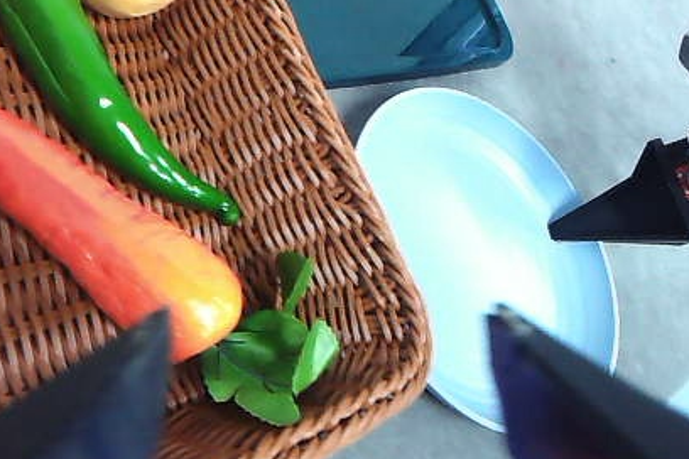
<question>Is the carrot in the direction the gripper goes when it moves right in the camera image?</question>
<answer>No.</answer>
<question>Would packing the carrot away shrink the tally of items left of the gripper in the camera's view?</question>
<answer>Yes.</answer>
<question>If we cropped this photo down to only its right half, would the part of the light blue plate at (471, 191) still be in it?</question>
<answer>Yes.</answer>
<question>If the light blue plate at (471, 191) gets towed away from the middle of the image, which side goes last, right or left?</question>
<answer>Left.</answer>
